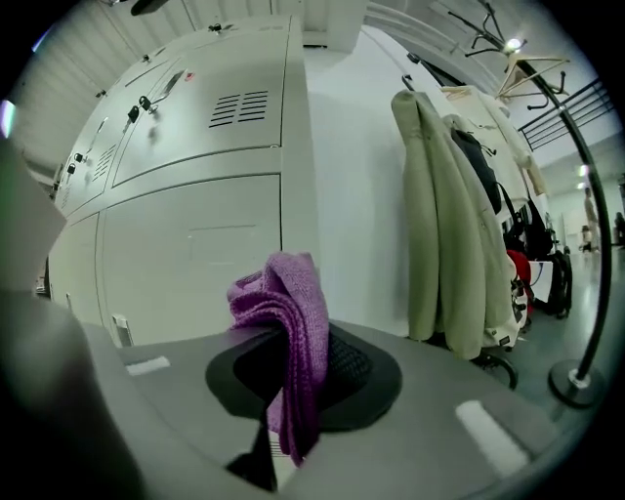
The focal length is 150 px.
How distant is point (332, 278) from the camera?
0.554 meters

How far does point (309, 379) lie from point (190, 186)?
0.188 meters

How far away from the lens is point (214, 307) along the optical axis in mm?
109

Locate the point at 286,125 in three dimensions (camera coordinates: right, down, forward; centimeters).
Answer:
(-2.6, -12.7, 12.6)

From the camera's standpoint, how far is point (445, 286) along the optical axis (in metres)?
0.324

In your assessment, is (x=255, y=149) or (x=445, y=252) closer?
(x=255, y=149)

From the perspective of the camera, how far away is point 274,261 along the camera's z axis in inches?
3.94

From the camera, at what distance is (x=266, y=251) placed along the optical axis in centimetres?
11.7

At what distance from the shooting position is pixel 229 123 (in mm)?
121

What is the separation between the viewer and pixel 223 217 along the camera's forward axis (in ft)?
0.376

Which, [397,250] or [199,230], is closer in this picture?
[199,230]

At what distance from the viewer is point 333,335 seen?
3.18 inches

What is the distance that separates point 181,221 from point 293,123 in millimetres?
148

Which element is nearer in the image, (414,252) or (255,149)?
(255,149)

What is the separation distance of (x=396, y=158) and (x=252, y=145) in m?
0.764

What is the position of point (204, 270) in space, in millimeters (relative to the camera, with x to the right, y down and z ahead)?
(-92, 20, 110)

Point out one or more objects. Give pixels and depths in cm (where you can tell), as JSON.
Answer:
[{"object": "rack", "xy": [595, 217]}, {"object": "cloth", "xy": [287, 312], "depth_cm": 8.6}]

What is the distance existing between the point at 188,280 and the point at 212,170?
0.105m
